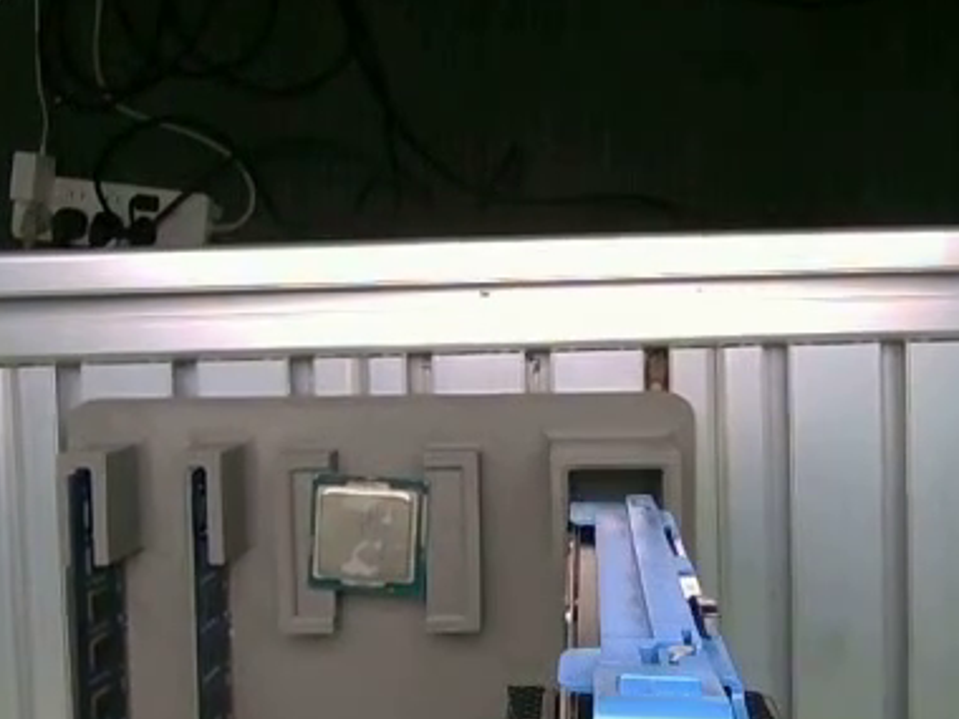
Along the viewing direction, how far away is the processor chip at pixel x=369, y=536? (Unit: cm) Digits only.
31.8
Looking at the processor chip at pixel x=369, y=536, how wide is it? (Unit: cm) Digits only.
3.6
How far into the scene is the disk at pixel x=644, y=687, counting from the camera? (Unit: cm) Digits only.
13.3
